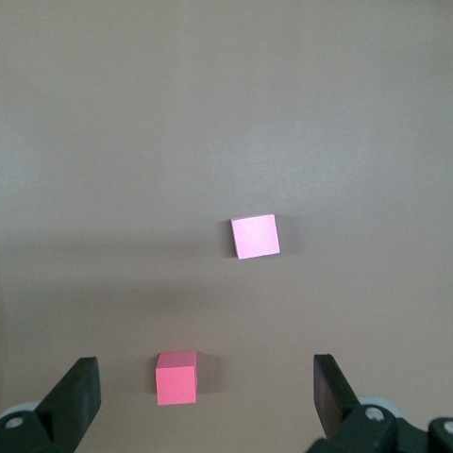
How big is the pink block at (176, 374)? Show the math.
True span ≈ 7.9 cm
Endpoints: (176, 351), (176, 403)
Span in pixels = 403 - 351 = 52 px
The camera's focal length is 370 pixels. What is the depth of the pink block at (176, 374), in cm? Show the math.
Distance from the camera = focal length · true span / span in pixels = 370 · 7.9 / 52 = 56.2 cm
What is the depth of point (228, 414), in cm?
62.4
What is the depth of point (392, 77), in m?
0.590
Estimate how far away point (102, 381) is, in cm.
61.3
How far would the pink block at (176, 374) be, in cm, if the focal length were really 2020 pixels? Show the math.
Distance from the camera = focal length · true span / span in pixels = 2020 · 7.9 / 52 = 306.9 cm
